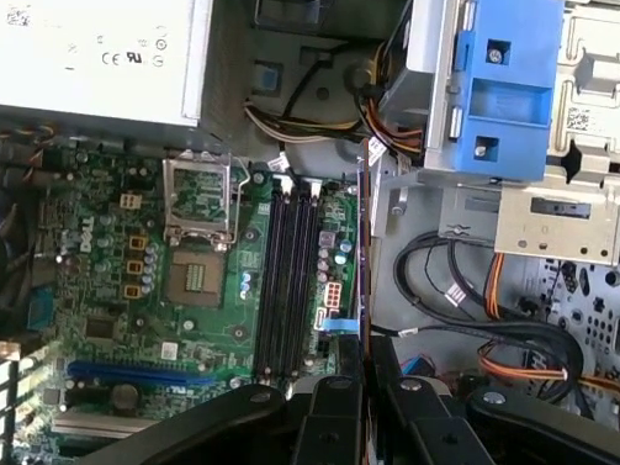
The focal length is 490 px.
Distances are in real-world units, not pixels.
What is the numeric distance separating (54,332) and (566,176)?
362mm

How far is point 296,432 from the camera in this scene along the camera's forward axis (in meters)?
0.111

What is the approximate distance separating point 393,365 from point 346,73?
28.1 cm

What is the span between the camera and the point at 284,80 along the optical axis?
371 millimetres

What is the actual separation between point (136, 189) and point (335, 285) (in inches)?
6.48

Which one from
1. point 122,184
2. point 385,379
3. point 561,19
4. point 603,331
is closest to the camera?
point 385,379

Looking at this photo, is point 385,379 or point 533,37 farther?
point 533,37

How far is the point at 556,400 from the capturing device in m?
0.288

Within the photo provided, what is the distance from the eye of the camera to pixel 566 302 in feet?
1.117

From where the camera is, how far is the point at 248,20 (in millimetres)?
328

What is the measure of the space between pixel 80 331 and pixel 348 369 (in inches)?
11.84

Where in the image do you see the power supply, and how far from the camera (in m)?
[72, 26], 0.222 m

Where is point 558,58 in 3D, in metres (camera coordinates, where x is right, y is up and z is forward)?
(0.116, 0.081, 0.219)

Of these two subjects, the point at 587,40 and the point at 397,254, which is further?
the point at 397,254

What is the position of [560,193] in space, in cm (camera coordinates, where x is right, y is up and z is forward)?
(11.8, 1.9, 22.3)

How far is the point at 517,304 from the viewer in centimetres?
38.2

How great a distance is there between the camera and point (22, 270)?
31.5 cm

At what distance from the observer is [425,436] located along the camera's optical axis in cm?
9.3
